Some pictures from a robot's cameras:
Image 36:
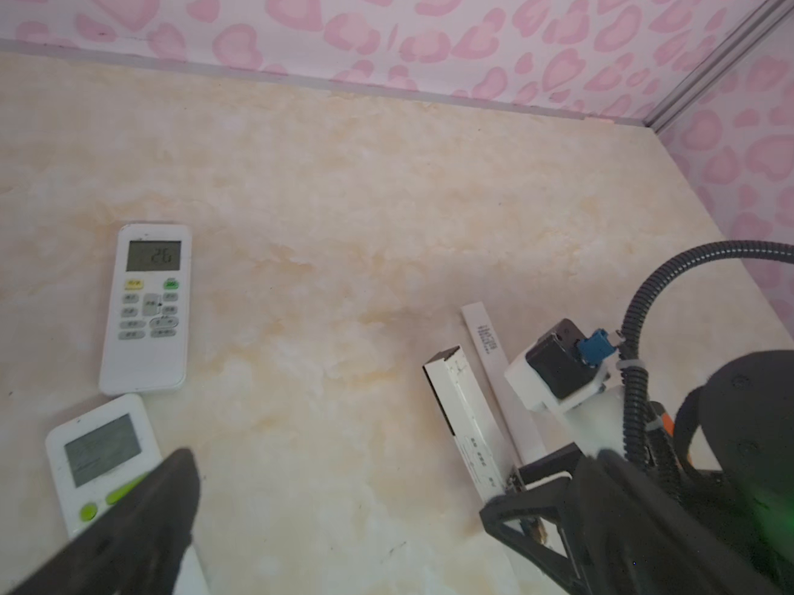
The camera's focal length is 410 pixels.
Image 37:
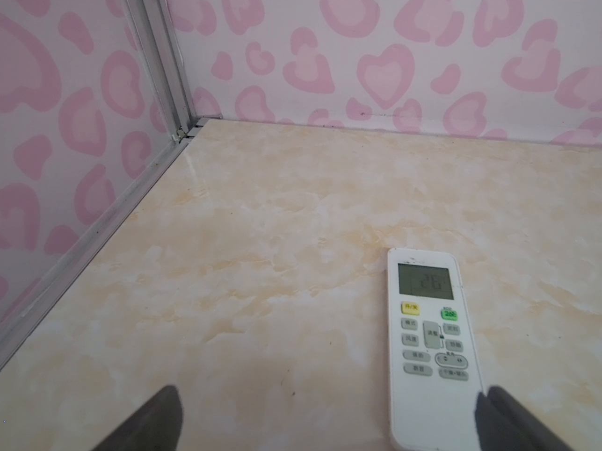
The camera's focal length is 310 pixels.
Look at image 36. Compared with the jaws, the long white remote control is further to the left in the image.
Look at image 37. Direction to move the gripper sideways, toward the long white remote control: right.
